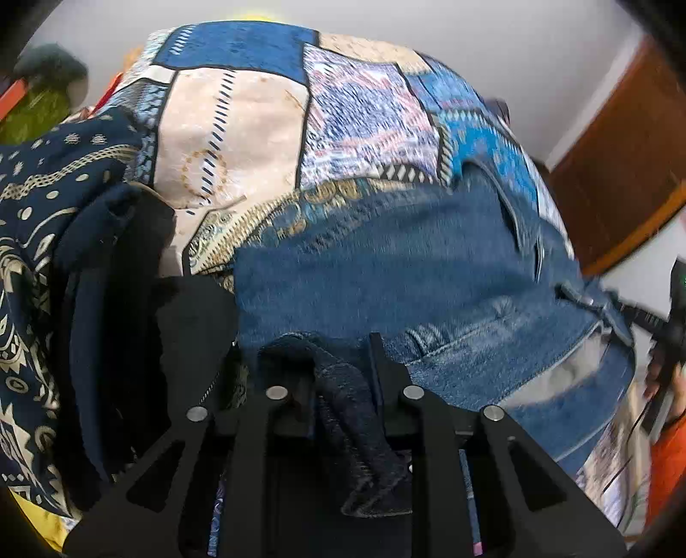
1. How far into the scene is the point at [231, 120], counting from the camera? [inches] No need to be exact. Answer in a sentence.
Relative to the camera, the point at [231, 120] sits at a depth of 9 inches.
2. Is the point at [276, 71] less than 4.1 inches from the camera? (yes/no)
No.
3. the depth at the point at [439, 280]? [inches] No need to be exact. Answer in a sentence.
The distance between the lens and the point at [439, 280] is 6 inches.
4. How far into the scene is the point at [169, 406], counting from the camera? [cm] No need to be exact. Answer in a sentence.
The point at [169, 406] appears at a camera distance of 12 centimetres.
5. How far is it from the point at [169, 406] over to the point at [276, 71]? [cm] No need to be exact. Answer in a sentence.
A string stretched from the point at [169, 406] to the point at [276, 71] would measure 35 centimetres.
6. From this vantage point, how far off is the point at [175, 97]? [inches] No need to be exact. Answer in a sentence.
The depth of the point at [175, 97] is 7 inches.
